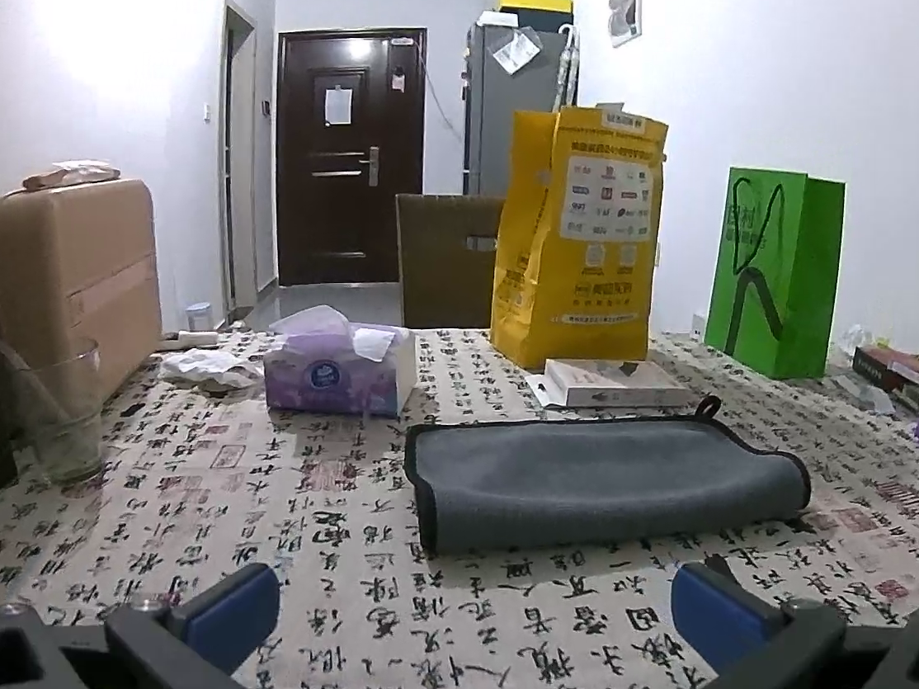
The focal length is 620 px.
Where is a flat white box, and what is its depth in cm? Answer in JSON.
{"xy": [613, 384], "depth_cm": 62.1}
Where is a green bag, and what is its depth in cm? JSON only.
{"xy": [782, 272], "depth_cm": 70.3}
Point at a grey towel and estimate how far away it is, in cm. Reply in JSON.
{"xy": [596, 478], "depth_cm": 44.6}
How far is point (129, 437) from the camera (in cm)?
51.1
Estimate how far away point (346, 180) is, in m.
4.455
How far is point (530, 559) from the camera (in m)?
0.380
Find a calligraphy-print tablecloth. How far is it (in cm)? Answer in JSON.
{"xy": [481, 652], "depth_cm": 30.3}
